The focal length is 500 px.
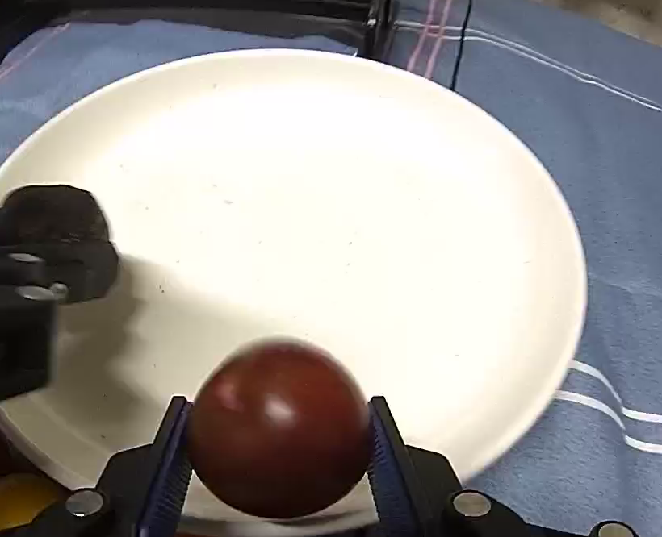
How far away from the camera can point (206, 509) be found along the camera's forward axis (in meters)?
0.115

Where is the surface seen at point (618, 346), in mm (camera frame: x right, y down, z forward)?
(131, 34, 197)

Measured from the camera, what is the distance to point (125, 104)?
248 millimetres

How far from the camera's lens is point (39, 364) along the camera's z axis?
0.264 feet

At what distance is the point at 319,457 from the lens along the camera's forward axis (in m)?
0.091

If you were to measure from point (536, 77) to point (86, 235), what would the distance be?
34.8 cm

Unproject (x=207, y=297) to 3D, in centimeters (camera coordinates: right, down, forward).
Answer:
(-4.9, 1.1, 19.4)

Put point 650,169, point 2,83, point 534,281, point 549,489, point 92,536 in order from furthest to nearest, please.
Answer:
point 2,83 → point 650,169 → point 534,281 → point 549,489 → point 92,536

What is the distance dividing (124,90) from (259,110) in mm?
77

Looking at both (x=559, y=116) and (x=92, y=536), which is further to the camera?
(x=559, y=116)

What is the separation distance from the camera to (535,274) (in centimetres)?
19.0

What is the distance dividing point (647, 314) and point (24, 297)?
0.820 ft

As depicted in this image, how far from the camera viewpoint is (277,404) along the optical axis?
0.094 meters

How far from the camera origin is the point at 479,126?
24.0cm

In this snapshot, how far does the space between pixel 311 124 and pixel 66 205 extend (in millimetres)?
153

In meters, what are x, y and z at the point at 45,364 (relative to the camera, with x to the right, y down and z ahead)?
(-0.054, 0.018, 0.082)

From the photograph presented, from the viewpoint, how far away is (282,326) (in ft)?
0.611

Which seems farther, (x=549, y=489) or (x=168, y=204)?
(x=168, y=204)

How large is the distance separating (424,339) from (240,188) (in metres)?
0.114

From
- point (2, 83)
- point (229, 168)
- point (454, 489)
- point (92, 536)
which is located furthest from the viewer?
point (2, 83)

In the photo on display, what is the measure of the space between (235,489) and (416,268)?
0.137 meters

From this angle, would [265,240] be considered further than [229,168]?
No

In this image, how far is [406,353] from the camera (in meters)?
0.182
